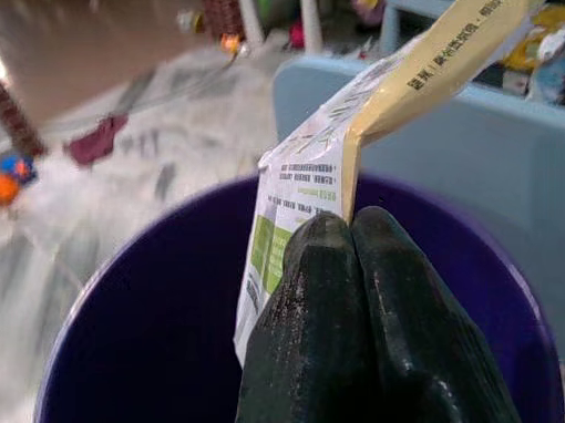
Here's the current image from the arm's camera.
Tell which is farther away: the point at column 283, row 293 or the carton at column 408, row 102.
The carton at column 408, row 102
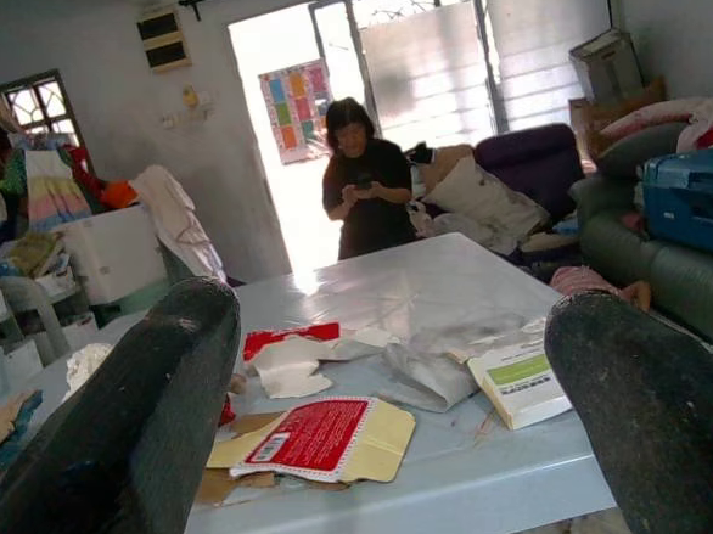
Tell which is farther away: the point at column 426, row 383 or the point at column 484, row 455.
The point at column 426, row 383
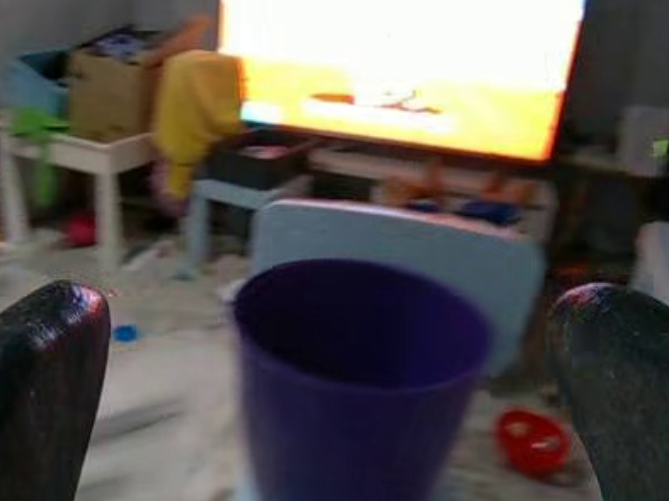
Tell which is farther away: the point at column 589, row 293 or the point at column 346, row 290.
The point at column 346, row 290
